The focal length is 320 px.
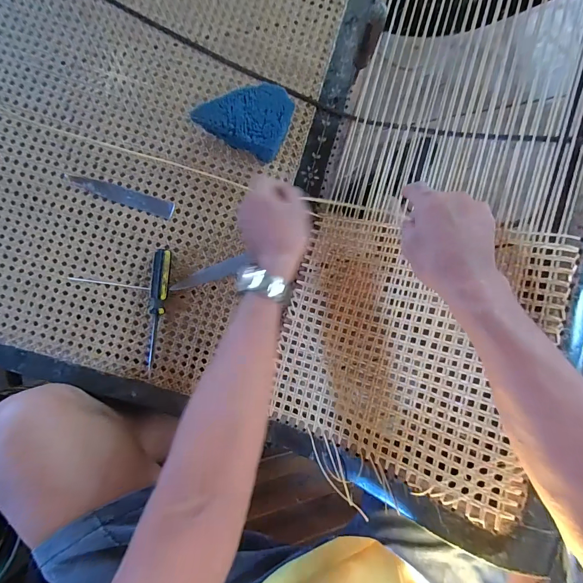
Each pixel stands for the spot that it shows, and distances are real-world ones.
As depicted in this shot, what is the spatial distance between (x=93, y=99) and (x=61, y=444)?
445mm

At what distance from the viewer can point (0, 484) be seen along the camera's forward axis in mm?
331

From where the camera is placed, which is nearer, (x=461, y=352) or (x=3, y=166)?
(x=461, y=352)

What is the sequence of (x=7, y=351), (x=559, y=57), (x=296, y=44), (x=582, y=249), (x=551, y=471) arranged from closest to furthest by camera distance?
(x=551, y=471) → (x=582, y=249) → (x=559, y=57) → (x=7, y=351) → (x=296, y=44)

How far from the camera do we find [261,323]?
0.33m

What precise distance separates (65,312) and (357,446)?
0.42 m

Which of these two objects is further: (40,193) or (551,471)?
(40,193)

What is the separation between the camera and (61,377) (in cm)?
42.8

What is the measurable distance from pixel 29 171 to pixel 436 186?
54.1 cm

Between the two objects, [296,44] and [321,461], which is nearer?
[321,461]

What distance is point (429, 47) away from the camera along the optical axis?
45.7cm

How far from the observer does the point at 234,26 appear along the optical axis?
18.31 inches

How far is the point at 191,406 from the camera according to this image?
301mm

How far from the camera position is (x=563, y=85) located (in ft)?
1.19

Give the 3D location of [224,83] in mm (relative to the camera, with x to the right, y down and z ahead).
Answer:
(-96, -298, 463)

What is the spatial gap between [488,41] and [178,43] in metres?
0.42

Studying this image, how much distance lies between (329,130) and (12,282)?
484 mm

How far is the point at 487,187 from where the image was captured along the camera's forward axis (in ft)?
1.26

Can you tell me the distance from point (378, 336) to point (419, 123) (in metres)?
0.29

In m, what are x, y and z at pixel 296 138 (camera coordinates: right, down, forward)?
(0.007, -0.221, 0.467)

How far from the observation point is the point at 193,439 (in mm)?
284

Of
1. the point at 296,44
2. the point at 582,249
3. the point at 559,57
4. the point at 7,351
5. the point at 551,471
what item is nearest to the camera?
the point at 551,471

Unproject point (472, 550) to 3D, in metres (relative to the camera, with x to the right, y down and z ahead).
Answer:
(0.182, 0.261, 0.325)
